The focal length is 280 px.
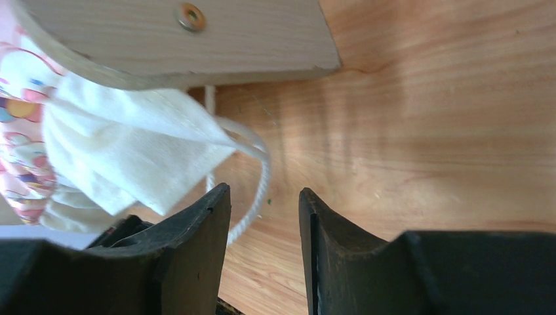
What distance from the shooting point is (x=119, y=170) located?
15.1 centimetres

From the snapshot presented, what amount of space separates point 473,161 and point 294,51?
0.346 ft

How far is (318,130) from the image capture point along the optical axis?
0.20 m

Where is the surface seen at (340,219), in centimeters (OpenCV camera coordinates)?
(2.2, 2.2, 9.7)

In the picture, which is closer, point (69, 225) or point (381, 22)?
point (381, 22)

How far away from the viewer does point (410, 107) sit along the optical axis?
0.500 feet

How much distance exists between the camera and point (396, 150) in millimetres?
163

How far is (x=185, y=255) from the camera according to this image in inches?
3.00

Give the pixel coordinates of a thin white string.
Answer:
(265,172)

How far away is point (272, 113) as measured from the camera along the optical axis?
0.23m

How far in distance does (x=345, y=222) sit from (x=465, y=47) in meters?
0.10

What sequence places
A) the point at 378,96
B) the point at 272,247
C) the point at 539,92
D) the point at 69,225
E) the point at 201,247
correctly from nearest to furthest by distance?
the point at 201,247
the point at 539,92
the point at 378,96
the point at 272,247
the point at 69,225

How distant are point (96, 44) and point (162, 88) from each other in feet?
0.08

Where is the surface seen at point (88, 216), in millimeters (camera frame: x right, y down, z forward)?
(-226, 74, 338)

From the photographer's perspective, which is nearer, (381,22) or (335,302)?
(335,302)

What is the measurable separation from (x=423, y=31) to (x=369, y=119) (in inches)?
2.10

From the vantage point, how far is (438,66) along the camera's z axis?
13.9 centimetres

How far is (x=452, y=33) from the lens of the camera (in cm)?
13.2
